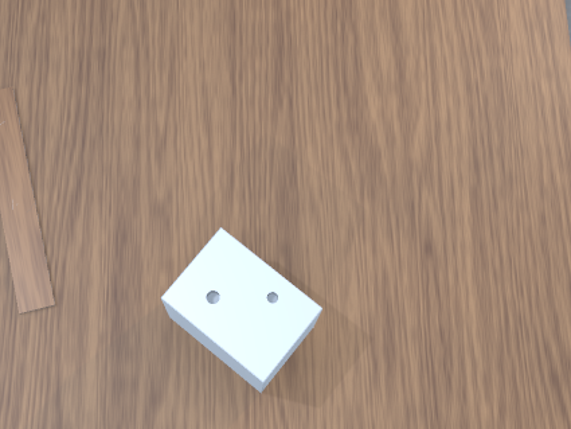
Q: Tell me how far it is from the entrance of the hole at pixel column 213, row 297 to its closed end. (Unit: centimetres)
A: 0.7 cm
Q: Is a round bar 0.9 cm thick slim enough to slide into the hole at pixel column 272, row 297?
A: no
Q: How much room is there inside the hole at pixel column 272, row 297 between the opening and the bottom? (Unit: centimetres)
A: 0.6 cm
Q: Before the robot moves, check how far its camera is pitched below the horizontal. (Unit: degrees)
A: 74°
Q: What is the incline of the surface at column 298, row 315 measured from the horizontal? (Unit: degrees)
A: 0°
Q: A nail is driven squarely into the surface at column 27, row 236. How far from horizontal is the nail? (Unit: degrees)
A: 90°
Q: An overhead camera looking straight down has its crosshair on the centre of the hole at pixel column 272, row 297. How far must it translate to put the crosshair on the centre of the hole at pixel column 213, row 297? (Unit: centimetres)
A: 2.9 cm
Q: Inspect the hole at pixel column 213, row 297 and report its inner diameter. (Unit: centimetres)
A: 0.7 cm
